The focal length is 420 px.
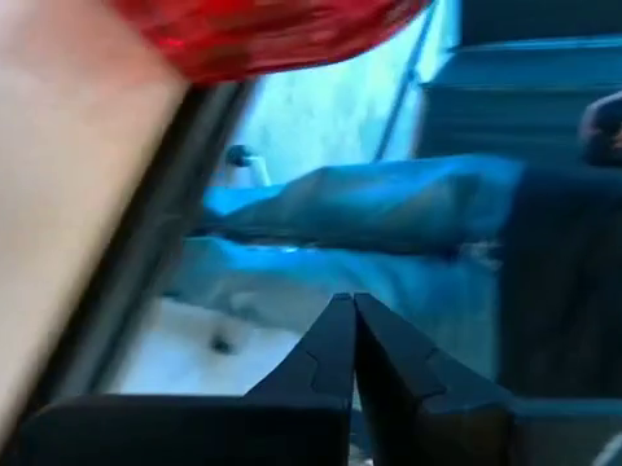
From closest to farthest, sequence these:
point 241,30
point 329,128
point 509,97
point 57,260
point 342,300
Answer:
point 342,300, point 57,260, point 241,30, point 329,128, point 509,97

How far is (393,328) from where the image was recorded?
0.272 ft

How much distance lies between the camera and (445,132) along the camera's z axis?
2.462 m

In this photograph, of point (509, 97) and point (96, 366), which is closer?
point (96, 366)

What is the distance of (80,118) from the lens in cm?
12.5

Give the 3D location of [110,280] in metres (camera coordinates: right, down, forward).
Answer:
(-0.068, 0.016, 0.142)

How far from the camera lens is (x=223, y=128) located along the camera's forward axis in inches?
6.87

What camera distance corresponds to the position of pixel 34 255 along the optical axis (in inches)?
4.77

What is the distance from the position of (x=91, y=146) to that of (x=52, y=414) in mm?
114

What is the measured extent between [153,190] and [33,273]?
1.83 inches

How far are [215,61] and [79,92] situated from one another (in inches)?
2.16

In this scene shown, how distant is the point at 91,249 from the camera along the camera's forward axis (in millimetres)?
136

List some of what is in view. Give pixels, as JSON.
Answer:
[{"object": "red glass", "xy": [270, 33]}]

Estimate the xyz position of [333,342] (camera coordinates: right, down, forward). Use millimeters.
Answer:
(4, 20, 76)

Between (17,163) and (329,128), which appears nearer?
(17,163)

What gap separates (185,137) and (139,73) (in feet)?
0.090

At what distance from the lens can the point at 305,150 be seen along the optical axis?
170.1 centimetres

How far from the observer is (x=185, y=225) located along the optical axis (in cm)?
16.6
